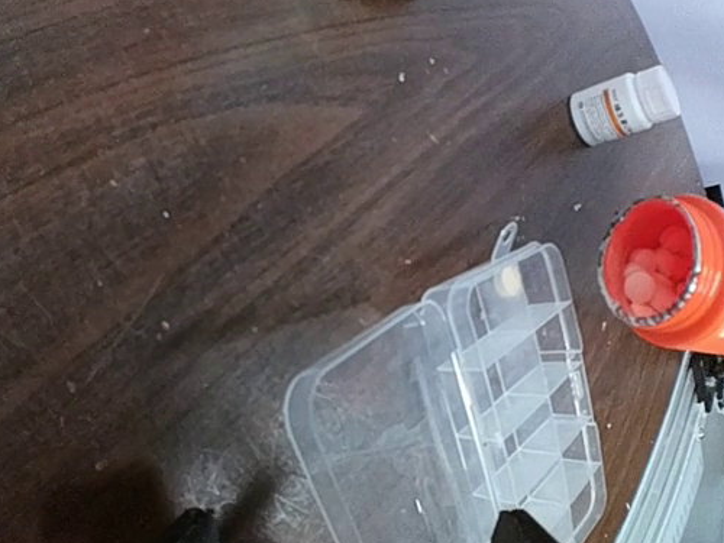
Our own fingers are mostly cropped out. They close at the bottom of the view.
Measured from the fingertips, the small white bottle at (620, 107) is 240mm away.
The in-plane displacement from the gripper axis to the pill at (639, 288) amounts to 90mm right and 29mm up.
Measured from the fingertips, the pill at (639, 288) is 113mm away.
